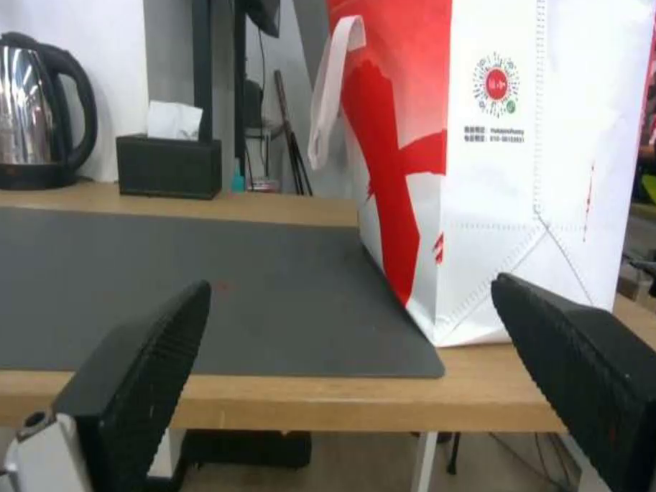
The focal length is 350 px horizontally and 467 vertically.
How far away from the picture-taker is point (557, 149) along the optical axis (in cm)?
31.7

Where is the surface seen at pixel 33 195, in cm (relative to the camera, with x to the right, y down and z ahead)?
(-60.1, -7.8, 69.6)

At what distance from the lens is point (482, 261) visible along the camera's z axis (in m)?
0.328

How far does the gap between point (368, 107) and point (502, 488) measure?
1.322 meters

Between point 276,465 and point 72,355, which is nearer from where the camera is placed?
point 72,355

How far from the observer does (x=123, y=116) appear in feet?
2.737

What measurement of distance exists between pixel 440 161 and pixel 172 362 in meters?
0.279

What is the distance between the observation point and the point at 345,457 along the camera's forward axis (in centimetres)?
127.9

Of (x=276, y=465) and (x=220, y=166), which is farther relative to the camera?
(x=276, y=465)

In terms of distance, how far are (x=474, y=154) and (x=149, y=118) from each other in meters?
0.740

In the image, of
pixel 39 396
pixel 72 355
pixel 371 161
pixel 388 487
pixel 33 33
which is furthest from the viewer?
pixel 388 487

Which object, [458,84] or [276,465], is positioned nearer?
[458,84]

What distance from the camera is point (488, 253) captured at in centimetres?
32.7

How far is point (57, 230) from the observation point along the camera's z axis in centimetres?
53.7

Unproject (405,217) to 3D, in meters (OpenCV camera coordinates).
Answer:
(0.076, -0.021, 0.345)

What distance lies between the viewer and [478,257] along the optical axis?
32.7 centimetres

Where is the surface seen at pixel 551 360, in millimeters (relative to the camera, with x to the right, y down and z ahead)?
(59, 23, 92)

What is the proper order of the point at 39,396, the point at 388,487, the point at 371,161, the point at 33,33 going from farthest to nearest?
the point at 388,487 > the point at 33,33 > the point at 371,161 > the point at 39,396

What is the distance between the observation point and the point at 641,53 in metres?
0.311

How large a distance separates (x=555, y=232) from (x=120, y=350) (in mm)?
359

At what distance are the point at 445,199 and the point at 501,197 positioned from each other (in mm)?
51

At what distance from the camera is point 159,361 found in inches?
3.22

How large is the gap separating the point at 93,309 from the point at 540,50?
1.528 feet
